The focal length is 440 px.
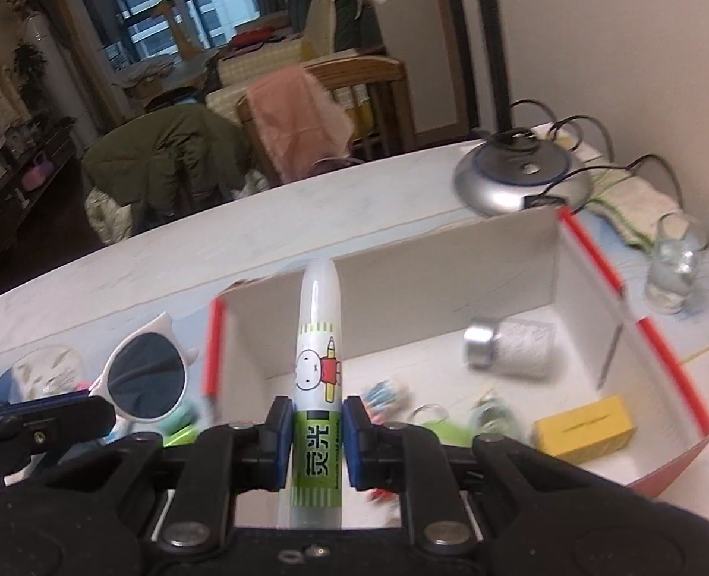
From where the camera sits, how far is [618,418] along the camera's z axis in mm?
260

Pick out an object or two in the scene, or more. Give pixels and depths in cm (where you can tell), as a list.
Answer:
- box [590, 302]: 30.2 cm
- cartoon rabbit [318, 361]: 14.1 cm
- small capped bottle [510, 346]: 32.2 cm
- sunglasses [147, 376]
- clear glass [676, 266]
- yellow block [587, 427]: 26.4 cm

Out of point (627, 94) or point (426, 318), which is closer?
point (426, 318)

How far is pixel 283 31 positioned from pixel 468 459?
4.11 meters

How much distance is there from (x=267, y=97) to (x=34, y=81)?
4127mm

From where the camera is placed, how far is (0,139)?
2860 mm

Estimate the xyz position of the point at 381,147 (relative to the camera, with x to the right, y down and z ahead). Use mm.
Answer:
(108, -542, 1651)

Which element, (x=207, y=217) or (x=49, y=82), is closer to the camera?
(x=207, y=217)

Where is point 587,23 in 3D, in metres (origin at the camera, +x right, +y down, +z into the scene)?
(0.371, -0.411, 0.530)

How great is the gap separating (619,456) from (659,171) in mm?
439

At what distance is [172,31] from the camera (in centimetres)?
381.6

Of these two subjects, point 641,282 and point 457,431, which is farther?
point 641,282

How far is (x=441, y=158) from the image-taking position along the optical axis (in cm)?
62.4

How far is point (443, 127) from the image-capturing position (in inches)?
87.81

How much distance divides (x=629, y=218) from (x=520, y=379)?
246mm

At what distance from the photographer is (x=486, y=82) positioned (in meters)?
1.01

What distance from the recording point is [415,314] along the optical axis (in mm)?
373

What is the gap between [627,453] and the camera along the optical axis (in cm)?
26.5
